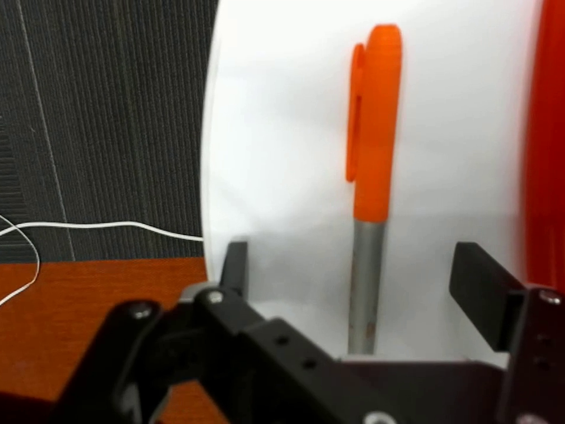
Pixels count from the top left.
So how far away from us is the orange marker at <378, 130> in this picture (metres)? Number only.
0.151
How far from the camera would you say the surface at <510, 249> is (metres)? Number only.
0.175
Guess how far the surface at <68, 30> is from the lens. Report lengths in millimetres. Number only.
806
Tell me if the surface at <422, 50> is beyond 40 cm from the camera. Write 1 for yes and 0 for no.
0
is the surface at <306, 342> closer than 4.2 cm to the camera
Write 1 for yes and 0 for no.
0
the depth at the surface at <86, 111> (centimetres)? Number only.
85.5
